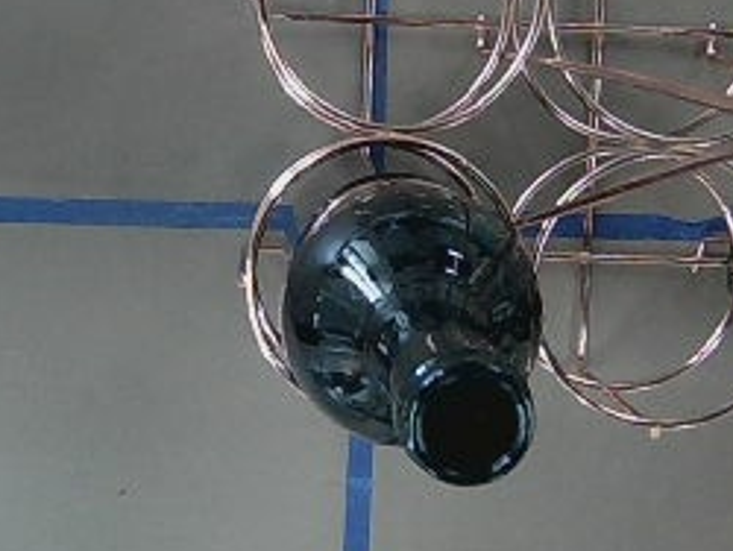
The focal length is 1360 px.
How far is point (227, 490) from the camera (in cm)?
53.5
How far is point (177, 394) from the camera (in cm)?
53.1
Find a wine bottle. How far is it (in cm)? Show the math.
Position in the image: (411, 291)
Edges: (282, 319), (536, 335)
Apparent span = sqrt((536 - 282)^2 + (335 - 319)^2) = 255 px
True span ≈ 6.9 cm
Distance from the camera = focal length * true span / apparent span = 1360 * 6.9 / 255 = 36.8 cm
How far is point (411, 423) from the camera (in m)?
0.277
